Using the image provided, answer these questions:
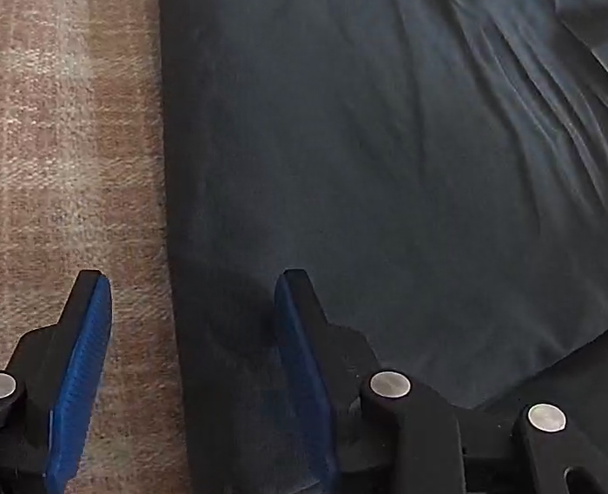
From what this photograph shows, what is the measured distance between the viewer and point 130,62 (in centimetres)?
16.0

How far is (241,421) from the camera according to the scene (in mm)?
118

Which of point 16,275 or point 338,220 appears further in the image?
point 338,220

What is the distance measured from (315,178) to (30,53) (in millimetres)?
98

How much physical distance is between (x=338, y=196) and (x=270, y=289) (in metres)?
0.038

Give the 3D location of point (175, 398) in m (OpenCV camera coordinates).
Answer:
(-0.030, 0.038, 0.126)

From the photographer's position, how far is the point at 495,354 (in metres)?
0.152

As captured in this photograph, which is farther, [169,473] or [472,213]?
[472,213]

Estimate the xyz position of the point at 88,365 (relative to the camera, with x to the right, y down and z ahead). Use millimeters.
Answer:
(-38, 23, 91)

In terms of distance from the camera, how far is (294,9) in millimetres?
178

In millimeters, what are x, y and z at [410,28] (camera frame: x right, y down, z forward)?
(46, -86, 202)

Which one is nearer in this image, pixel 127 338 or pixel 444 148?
pixel 127 338

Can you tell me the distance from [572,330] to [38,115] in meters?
0.187

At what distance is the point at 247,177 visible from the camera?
5.63 inches

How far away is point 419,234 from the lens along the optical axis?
16.2cm

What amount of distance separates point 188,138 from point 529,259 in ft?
0.395

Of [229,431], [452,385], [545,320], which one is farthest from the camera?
[545,320]

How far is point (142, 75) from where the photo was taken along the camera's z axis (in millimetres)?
160

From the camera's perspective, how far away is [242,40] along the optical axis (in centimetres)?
16.1

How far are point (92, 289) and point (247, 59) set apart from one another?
0.298 ft

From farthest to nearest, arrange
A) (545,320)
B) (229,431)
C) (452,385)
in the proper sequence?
(545,320) > (452,385) > (229,431)

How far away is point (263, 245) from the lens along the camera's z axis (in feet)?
0.450

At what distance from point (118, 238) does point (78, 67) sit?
0.198ft
